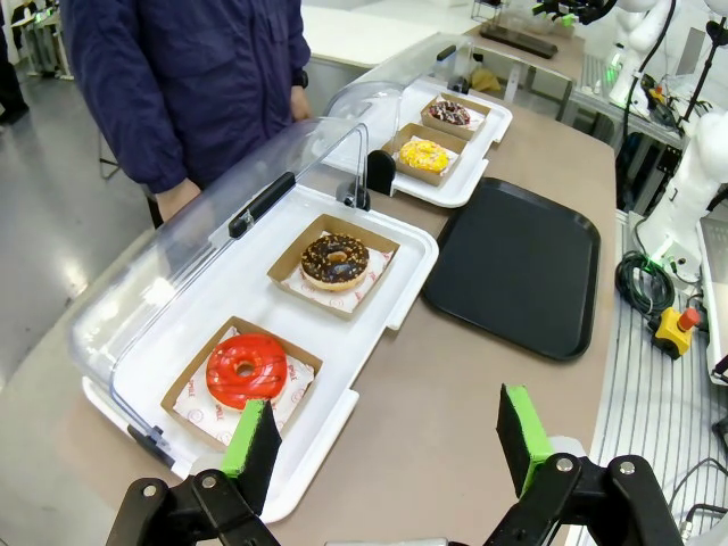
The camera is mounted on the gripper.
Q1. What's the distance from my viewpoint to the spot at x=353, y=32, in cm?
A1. Approximately 132.4 cm.

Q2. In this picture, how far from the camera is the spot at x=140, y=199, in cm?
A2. 191.8 cm from the camera.

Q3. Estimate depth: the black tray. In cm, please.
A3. Maybe 62.4 cm.

